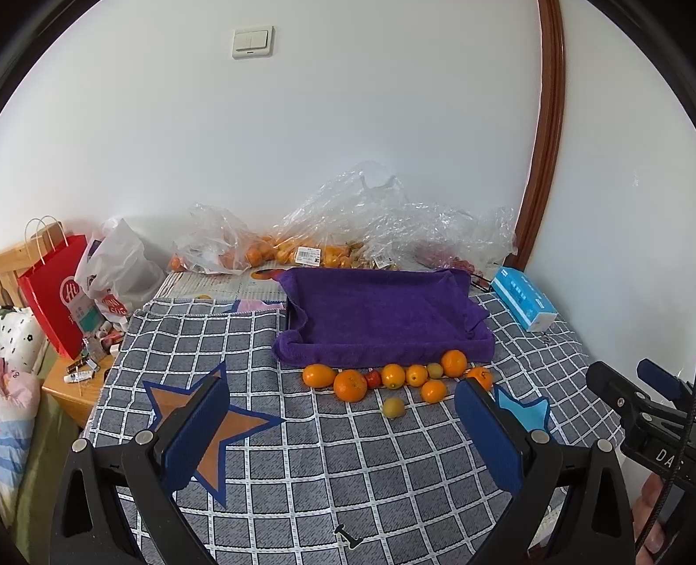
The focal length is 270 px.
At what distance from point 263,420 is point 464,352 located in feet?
0.980

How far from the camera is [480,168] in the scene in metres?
0.615

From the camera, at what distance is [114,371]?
26.8cm

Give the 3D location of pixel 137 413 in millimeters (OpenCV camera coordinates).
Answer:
(-259, 156, 228)

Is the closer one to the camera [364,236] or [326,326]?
[326,326]

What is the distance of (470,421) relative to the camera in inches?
3.60

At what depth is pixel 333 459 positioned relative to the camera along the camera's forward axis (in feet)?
0.783

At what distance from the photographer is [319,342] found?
1.269 ft

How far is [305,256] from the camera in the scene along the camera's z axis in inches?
22.19

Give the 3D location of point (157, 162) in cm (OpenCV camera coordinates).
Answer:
(-45.2, -29.9, 48.3)

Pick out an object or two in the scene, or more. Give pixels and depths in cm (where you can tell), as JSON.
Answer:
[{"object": "red paper bag", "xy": [53, 296]}, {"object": "small red fruit", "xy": [372, 379], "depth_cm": 32.5}, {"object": "blue tissue pack", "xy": [523, 304], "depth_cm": 46.5}, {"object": "purple towel", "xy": [383, 317], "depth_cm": 45.5}, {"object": "small yellow-green fruit", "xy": [393, 407], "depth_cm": 29.0}, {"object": "white plastic bag", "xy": [119, 269], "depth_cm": 43.8}]

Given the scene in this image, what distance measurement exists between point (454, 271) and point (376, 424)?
1.253ft

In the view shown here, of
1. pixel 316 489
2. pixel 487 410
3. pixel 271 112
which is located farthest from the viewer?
pixel 271 112

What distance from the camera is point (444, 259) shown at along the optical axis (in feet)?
1.901

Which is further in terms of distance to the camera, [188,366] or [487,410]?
[188,366]

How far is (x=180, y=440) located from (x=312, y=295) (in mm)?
421

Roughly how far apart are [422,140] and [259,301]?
0.513 metres

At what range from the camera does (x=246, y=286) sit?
493 mm
